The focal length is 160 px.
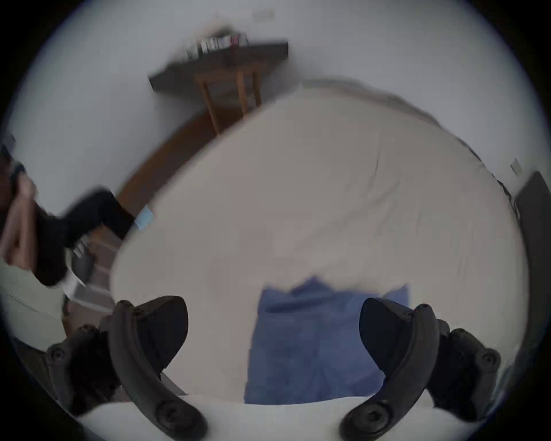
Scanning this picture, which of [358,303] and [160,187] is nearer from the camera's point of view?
[358,303]

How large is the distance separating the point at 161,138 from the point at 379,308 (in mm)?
1804

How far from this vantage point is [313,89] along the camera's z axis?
654 millimetres

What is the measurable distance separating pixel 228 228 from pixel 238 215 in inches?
1.23

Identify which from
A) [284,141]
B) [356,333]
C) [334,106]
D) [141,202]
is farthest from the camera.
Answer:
[141,202]

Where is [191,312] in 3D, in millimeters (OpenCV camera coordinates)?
(-142, 153, 223)

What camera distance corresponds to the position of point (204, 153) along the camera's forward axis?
0.414 metres

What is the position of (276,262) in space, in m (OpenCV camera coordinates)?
(0.001, 0.068, 0.262)

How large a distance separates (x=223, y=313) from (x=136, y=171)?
1606 millimetres

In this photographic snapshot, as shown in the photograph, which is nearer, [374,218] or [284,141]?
[374,218]

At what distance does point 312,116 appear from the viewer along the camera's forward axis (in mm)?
491

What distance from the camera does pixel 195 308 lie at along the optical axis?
0.741ft

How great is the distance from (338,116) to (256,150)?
1.160 feet

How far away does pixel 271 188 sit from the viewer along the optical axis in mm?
336

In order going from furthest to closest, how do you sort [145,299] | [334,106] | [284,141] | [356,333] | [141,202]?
[141,202] > [334,106] > [284,141] > [145,299] > [356,333]

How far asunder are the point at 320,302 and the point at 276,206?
0.188 metres

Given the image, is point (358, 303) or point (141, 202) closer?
point (358, 303)

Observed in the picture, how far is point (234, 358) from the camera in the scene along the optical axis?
0.612ft

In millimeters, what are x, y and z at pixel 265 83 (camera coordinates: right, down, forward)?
(-80, -1120, 1015)

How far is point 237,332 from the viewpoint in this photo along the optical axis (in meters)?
0.209

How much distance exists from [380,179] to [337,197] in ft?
0.474

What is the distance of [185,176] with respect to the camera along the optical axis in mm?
374

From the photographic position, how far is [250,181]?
349 mm
